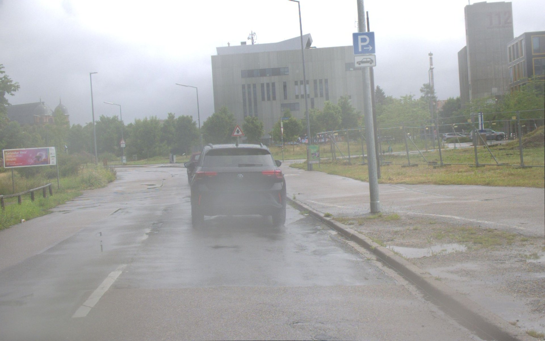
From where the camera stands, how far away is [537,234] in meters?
13.2

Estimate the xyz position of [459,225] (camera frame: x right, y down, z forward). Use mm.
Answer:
(2865, 872, 14725)

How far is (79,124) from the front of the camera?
3048 inches

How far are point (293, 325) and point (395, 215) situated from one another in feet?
30.5

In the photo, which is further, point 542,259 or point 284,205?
point 284,205

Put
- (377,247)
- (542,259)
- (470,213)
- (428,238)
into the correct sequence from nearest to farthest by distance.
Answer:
(542,259)
(377,247)
(428,238)
(470,213)

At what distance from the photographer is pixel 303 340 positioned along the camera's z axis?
7.51 meters

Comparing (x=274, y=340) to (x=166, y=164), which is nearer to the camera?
(x=274, y=340)

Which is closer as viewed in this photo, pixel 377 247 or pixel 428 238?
pixel 377 247

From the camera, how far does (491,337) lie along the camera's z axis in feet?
25.0

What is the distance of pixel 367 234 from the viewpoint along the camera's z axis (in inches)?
583

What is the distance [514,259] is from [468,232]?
303 centimetres

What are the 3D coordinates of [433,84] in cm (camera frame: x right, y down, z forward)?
(306, -153, 1827)

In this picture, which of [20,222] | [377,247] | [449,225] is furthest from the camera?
[20,222]

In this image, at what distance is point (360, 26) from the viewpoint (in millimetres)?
18332

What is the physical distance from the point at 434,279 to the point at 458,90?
8.79 m

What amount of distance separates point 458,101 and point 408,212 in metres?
2.34

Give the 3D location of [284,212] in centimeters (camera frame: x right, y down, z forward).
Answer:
(24, 81, 1729)

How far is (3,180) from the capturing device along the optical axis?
4298 centimetres

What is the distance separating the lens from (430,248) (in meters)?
13.0

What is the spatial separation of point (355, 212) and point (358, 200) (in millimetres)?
4316

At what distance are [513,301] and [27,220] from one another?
1710 cm

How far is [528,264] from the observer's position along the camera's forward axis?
10858 millimetres
